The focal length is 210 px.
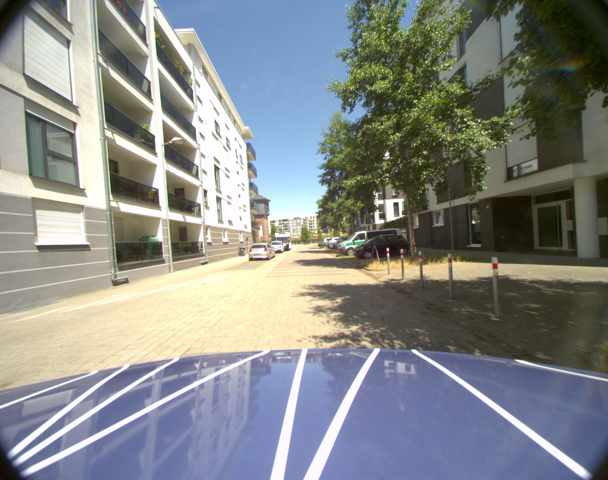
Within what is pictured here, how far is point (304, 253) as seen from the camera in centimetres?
2423

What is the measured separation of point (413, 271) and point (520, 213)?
8464 millimetres

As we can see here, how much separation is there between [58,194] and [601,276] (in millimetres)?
15784

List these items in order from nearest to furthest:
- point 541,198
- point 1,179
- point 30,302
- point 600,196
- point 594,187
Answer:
point 1,179 < point 30,302 < point 594,187 < point 600,196 < point 541,198

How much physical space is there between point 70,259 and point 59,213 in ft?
4.85

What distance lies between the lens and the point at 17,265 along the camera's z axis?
5607 mm

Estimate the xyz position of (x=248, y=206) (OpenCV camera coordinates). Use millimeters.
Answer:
(-7909, -5025, 29970)

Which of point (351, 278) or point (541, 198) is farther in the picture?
point (541, 198)

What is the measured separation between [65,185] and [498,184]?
18020 millimetres

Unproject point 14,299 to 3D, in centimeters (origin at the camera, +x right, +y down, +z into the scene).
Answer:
(-751, 148, 551)

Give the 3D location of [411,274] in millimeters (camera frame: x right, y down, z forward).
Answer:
(4127, 1257, 8320)

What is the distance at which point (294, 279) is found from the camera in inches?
357

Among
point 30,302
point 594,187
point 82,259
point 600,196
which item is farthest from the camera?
point 600,196

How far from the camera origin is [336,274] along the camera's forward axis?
31.7ft

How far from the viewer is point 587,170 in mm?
7734

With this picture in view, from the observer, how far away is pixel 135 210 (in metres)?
9.67

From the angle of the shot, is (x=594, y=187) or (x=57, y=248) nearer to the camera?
(x=57, y=248)

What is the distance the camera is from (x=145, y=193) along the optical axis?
11177 mm

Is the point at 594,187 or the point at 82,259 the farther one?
the point at 594,187

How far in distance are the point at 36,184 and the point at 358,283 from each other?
33.3ft

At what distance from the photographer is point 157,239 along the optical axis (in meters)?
11.3

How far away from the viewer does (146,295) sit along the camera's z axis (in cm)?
709

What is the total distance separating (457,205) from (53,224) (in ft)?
64.6
